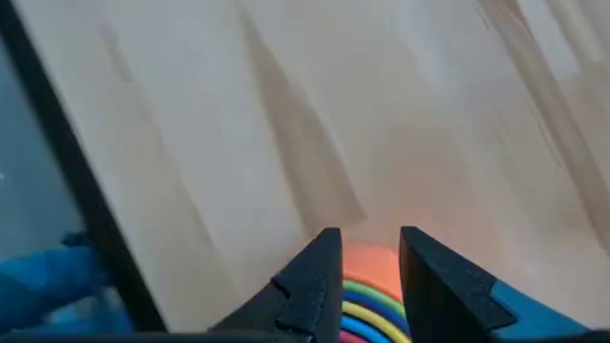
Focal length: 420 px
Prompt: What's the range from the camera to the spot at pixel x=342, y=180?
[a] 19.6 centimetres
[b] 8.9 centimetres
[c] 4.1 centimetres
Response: a

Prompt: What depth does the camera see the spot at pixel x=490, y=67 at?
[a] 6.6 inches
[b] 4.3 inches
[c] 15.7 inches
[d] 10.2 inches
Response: a

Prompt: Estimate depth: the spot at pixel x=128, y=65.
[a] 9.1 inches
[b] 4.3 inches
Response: a

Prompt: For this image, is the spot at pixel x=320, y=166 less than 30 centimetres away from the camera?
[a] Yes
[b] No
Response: a

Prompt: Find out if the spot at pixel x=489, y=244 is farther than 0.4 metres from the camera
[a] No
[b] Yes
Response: a

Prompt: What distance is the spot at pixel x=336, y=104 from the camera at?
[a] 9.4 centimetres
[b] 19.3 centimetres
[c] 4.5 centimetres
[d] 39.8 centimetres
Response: b

